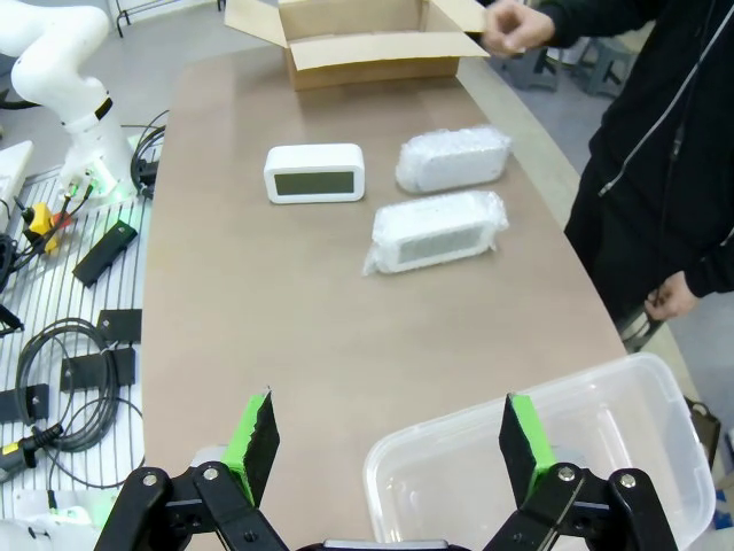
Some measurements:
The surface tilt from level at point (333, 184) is 90°.
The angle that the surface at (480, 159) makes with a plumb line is 2°.
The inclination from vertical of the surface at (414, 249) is 1°.
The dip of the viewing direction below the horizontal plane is 56°.
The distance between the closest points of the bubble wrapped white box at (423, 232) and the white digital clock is 3 inches.
